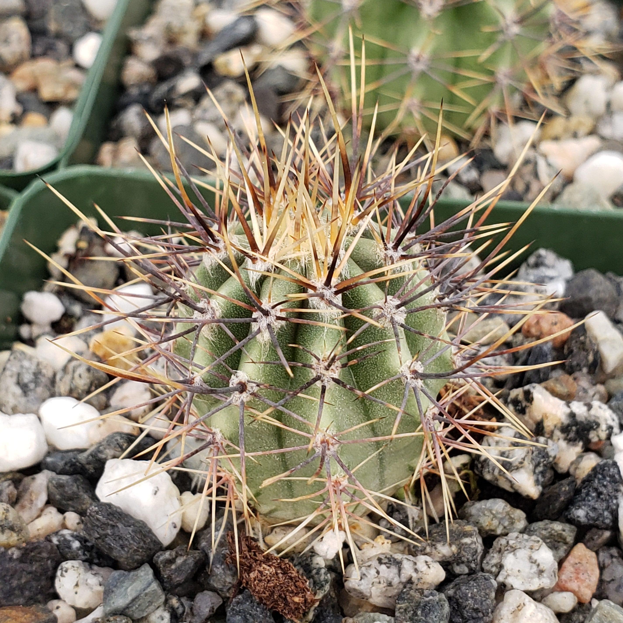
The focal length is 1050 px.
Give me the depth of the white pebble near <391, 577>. 0.141 meters
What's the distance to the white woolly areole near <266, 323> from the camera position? 0.123 meters
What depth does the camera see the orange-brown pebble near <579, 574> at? 0.144 meters
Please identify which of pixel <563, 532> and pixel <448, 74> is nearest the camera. pixel <563, 532>
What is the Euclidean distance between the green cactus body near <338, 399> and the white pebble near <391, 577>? 0.030 meters
